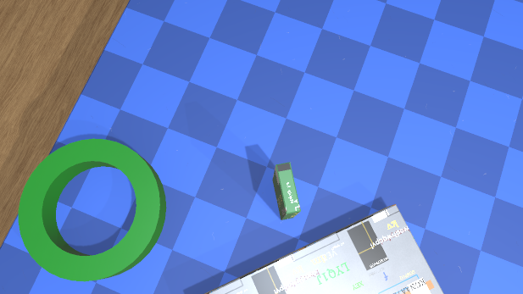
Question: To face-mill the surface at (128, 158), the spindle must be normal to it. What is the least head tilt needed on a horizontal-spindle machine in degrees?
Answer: 90

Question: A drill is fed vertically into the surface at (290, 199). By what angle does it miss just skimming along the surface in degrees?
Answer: 90

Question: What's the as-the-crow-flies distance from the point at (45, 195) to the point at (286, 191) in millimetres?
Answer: 197

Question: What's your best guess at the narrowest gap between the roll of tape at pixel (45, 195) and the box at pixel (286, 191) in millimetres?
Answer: 93

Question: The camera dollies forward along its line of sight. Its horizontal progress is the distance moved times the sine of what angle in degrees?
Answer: 14

